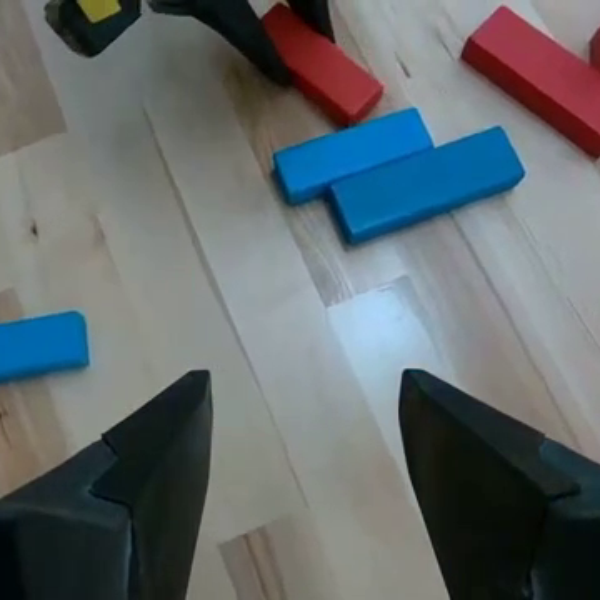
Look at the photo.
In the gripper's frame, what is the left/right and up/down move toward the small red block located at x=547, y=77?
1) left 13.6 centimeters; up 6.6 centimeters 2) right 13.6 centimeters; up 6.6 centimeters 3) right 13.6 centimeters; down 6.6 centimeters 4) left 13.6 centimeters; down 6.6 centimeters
2

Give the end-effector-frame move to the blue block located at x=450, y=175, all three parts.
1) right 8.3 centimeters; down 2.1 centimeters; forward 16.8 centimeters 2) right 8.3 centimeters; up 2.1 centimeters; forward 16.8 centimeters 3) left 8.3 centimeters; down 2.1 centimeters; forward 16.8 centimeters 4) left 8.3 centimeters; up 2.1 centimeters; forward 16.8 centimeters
2

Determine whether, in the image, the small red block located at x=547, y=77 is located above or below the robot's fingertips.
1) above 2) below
1

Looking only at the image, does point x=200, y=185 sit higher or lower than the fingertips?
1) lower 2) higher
2

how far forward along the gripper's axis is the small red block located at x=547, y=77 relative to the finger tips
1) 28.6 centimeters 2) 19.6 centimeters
2

